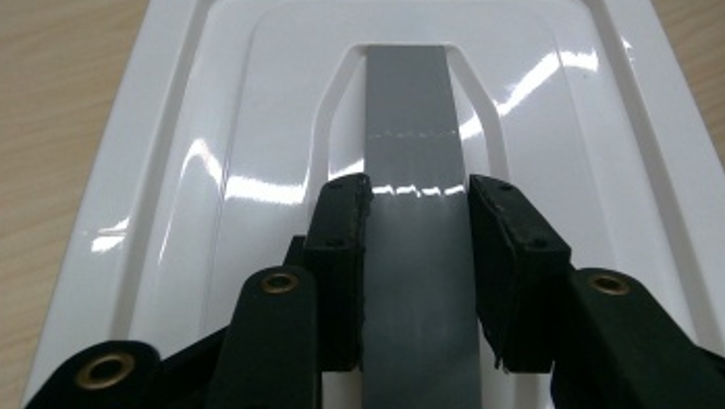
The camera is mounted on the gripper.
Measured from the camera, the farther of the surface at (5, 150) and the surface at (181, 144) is the surface at (5, 150).
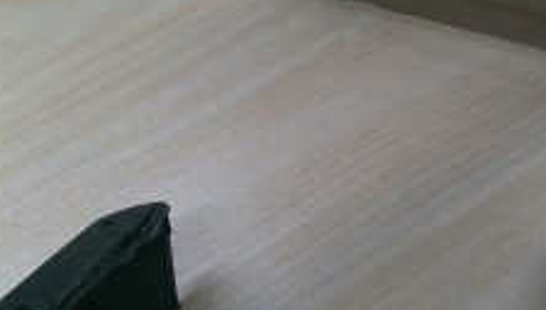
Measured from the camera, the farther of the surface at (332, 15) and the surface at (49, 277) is the surface at (332, 15).
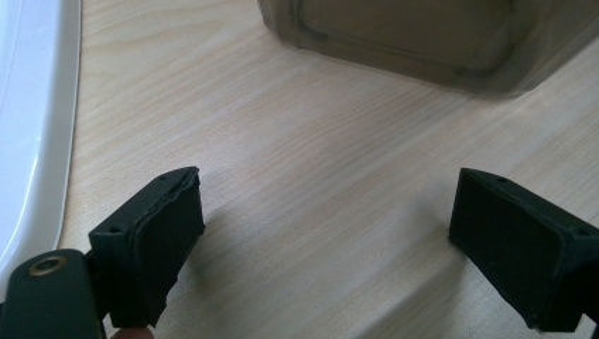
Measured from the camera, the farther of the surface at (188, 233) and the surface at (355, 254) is the surface at (355, 254).
